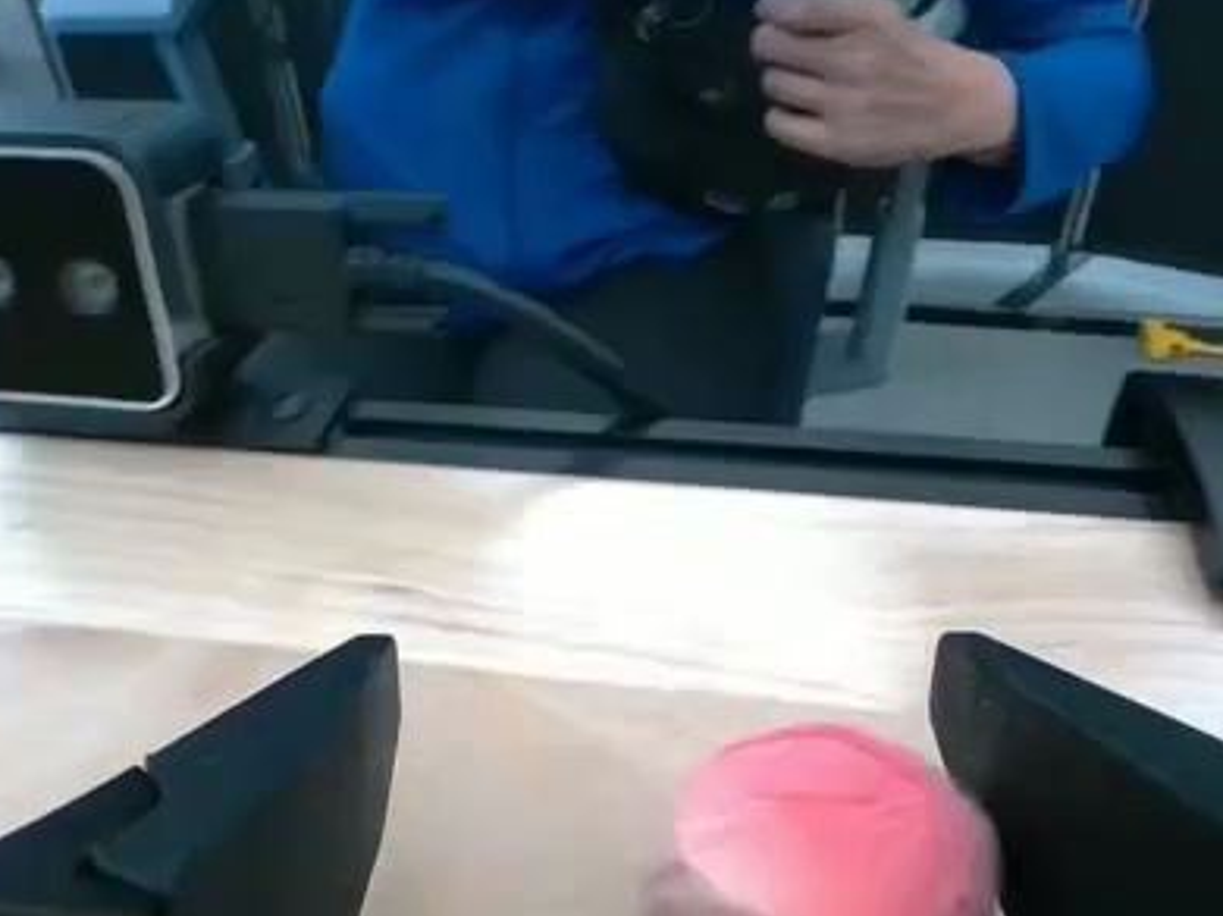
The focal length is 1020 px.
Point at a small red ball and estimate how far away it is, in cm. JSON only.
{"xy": [829, 861], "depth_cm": 8.4}
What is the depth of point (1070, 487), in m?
0.161
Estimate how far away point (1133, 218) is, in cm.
184.9
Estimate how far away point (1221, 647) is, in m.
0.133
